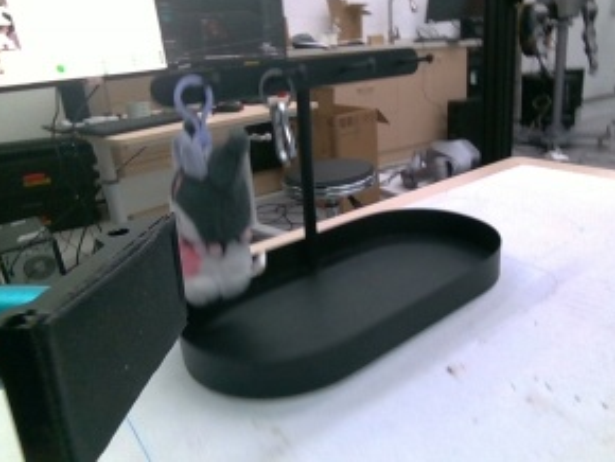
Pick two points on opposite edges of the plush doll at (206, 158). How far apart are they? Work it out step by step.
True size ≈ 15.9 cm
Edges: (196, 78), (226, 298)
Size in the image = sqrt((226 - 196)^2 + (298 - 78)^2) = 222 px
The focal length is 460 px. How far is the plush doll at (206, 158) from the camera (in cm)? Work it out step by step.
Distance = focal length * true size / size in the image = 460 * 15.9 / 222 = 32.9 cm
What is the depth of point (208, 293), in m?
0.338
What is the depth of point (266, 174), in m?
2.688
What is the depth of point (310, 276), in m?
0.430
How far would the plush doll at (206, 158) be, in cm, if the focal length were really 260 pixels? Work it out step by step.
Distance = focal length * true size / size in the image = 260 * 15.9 / 222 = 18.6 cm
